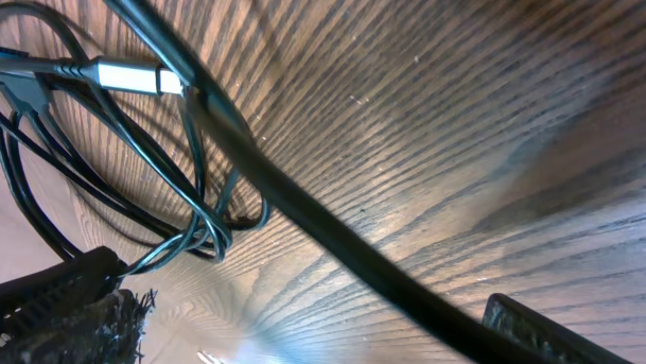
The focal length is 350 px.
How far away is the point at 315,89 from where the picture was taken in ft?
0.318

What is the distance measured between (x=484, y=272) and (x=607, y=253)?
1.44 inches

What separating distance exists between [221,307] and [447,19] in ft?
1.200

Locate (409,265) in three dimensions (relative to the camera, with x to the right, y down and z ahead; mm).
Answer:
(35, 33, 138)

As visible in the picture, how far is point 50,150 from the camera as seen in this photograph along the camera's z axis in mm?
233

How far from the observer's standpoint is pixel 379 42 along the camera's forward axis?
79 mm

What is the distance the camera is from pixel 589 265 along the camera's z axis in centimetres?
9.6

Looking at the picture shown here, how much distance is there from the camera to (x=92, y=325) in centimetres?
7.1

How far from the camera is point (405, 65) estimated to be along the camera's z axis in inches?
3.14

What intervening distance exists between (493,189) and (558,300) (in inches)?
2.01

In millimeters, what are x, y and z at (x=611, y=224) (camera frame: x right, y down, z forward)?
(70, 10, 84)

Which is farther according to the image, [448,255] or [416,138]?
[448,255]

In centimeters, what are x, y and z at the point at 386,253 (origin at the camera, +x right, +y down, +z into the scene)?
(2.6, 2.9, 13.9)

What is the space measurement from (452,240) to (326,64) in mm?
71

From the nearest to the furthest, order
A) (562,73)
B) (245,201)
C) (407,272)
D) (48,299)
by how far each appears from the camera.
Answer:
(562,73)
(407,272)
(245,201)
(48,299)

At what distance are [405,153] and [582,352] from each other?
5.8cm

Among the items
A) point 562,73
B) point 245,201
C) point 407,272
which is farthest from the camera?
point 245,201

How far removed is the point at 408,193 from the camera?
10.9 centimetres

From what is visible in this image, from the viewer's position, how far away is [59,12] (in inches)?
4.97

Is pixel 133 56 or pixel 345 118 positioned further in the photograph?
pixel 133 56

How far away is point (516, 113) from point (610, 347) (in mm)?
98

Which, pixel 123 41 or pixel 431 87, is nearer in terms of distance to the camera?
pixel 431 87

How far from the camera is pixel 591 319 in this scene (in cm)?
11.1
